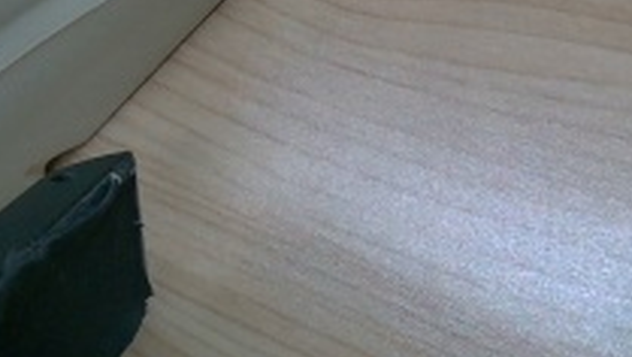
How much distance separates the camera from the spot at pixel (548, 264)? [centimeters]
About 10.4cm.
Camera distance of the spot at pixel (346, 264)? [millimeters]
About 111mm.
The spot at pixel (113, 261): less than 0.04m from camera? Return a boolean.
False
